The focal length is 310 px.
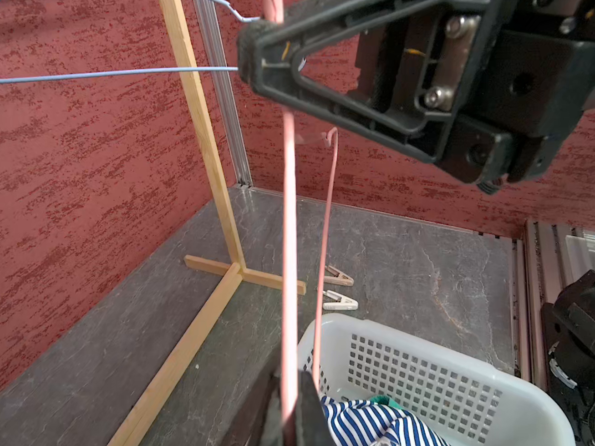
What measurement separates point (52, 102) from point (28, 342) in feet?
1.27

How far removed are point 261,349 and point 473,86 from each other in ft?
1.54

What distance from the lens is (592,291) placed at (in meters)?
0.34

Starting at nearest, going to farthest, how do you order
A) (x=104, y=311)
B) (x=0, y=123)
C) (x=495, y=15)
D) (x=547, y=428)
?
1. (x=495, y=15)
2. (x=547, y=428)
3. (x=0, y=123)
4. (x=104, y=311)

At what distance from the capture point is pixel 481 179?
11.2cm

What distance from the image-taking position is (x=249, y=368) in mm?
474

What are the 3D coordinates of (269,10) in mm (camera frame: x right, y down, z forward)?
(-9, -60, 90)

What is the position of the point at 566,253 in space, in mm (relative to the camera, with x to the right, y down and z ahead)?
(489, 52, 573)

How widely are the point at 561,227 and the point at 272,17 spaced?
754 mm

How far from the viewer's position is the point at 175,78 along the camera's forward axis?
0.68 meters

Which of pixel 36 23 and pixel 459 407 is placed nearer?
pixel 459 407

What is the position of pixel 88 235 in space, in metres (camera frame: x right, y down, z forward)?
(-0.401, 0.022, 0.576)

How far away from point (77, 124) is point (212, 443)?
1.706 feet

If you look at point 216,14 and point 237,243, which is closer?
point 237,243

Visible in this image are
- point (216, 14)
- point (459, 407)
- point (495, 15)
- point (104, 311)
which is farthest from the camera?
point (216, 14)

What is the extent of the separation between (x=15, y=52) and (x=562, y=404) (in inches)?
33.50

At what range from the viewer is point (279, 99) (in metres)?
0.10

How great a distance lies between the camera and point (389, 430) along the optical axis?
303mm

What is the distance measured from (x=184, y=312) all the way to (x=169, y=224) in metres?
0.26

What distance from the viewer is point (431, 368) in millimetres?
356

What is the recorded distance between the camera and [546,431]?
0.29 meters

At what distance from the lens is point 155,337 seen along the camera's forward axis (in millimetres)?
533
